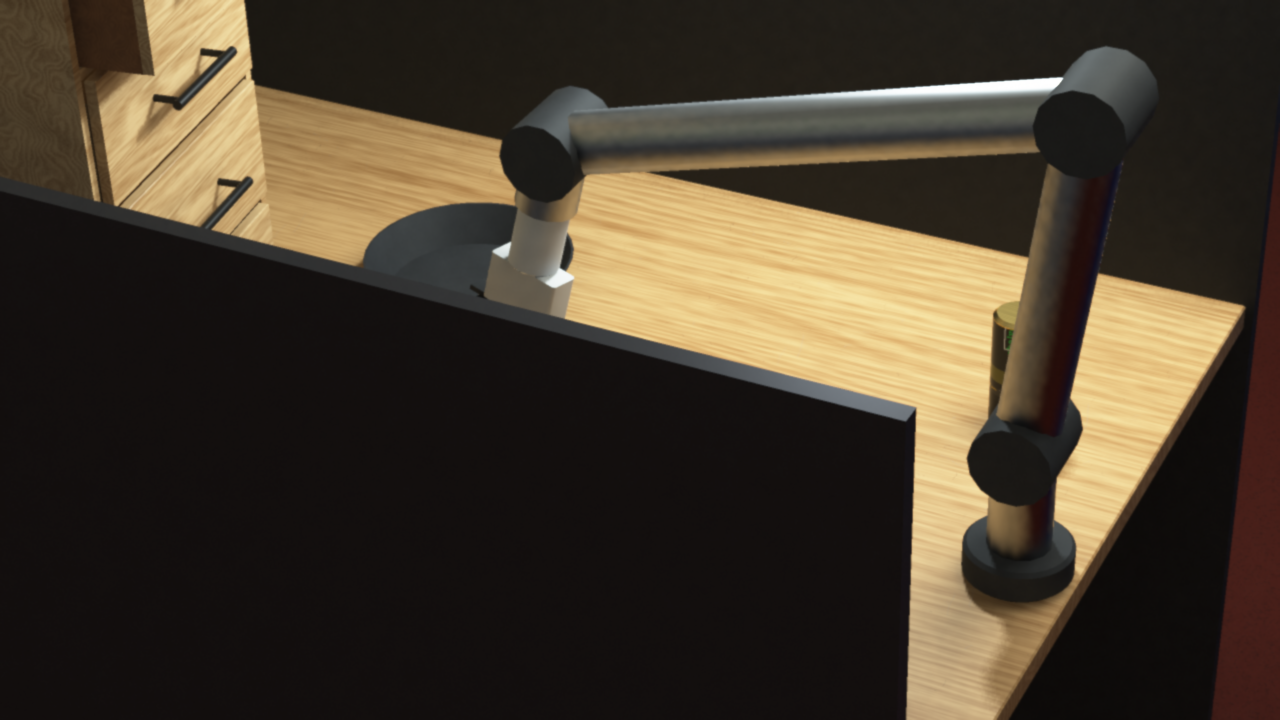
Input: camera to pixel <896, 157> distance pls
[cm] Answer in JSON.
Output: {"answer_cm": 236}
Input: Estimate the distance between the camera and pixel <975, 521>. [cm] Answer in JSON.
Output: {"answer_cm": 256}
Input: Is pixel <1253, 302> more in the foreground than pixel <1065, 416>? Answer in JSON.
Output: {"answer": false}
Input: Of pixel <764, 130> and pixel <823, 398>, which is a longer way from the camera? Answer in JSON.
Output: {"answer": "pixel <764, 130>"}
